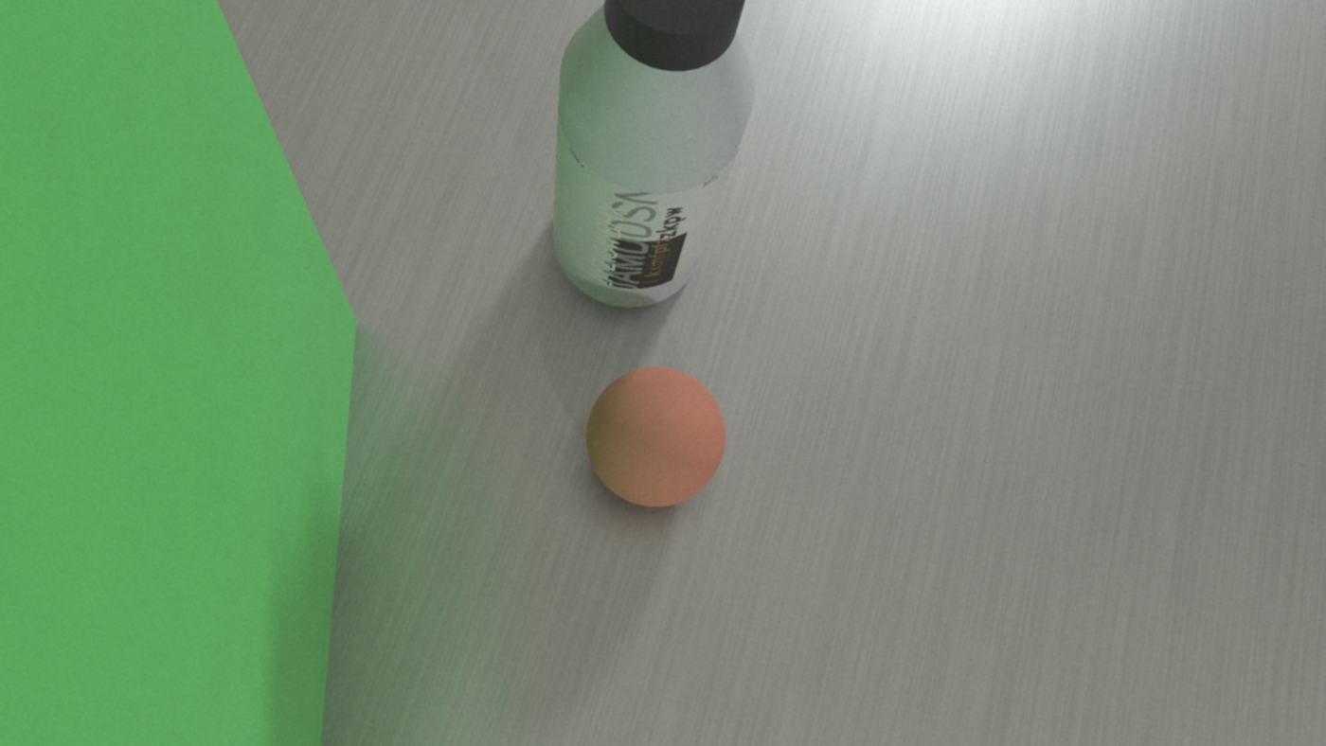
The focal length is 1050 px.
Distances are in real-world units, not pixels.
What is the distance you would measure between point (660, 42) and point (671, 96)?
0.058 ft

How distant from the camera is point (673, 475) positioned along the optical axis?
0.933 ft

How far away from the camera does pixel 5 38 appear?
11.0cm

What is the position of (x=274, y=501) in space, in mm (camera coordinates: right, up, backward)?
(-84, -28, -227)

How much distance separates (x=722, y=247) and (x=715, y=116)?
0.101m

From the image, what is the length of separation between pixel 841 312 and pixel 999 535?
0.085 metres

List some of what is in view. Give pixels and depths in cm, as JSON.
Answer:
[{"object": "bottle", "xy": [646, 143], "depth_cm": 24.6}]

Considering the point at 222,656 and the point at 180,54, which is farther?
the point at 222,656

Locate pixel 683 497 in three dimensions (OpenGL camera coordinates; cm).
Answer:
(0.6, -3.5, -29.3)

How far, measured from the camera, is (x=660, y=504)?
0.964 feet

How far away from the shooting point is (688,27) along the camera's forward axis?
0.218 metres

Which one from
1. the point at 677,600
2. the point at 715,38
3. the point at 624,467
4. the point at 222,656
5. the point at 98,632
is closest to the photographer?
the point at 98,632

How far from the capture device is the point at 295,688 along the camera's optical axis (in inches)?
9.94

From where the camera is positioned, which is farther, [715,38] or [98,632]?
[715,38]

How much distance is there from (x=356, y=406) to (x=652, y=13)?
15.6cm

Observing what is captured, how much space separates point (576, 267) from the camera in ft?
1.056

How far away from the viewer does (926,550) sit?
320 mm

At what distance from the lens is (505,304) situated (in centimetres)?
33.0
